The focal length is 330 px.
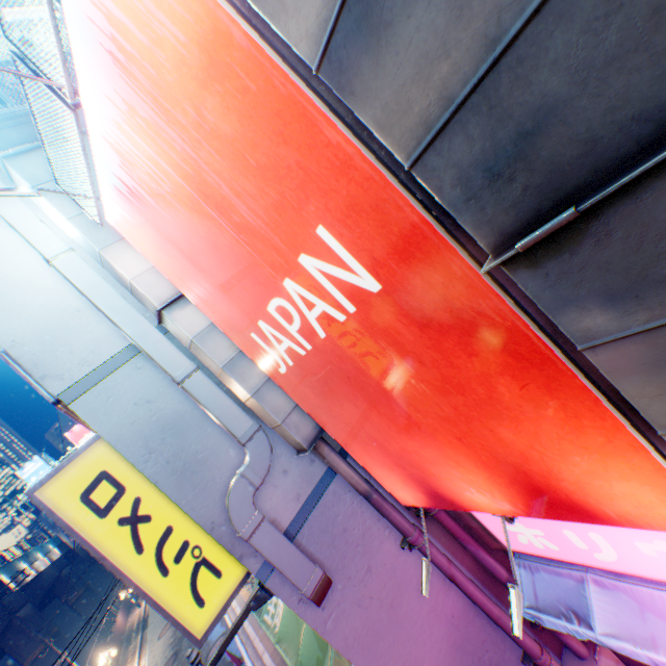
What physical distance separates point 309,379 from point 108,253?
289cm

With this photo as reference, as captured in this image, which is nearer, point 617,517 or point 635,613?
point 617,517

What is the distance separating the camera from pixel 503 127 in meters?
1.04

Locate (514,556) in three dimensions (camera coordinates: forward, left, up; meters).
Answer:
(4.78, -2.61, -3.20)

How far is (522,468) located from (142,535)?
4061mm

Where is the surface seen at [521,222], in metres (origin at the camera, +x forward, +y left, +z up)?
(1.18, -0.67, 0.39)

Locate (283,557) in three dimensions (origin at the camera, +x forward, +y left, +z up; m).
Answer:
(3.88, 0.58, -2.61)

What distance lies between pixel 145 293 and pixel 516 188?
4076mm

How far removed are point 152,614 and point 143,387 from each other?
35796mm

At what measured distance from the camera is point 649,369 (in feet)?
4.09

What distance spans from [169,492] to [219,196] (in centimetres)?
329

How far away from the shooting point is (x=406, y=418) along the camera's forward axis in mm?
2875

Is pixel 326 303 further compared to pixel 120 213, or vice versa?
pixel 120 213

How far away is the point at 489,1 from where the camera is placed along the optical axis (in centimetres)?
89

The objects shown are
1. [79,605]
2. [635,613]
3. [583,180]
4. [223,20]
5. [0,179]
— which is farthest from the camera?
[79,605]

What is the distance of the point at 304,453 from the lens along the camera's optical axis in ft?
13.8

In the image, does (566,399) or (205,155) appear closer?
(566,399)

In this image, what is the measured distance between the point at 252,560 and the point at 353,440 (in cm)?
184

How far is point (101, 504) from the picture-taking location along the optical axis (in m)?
3.77

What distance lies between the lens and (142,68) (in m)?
2.07

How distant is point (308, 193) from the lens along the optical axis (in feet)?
6.36

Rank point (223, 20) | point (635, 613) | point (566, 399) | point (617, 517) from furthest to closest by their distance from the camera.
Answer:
point (635, 613) → point (617, 517) → point (566, 399) → point (223, 20)

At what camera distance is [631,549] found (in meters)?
3.28
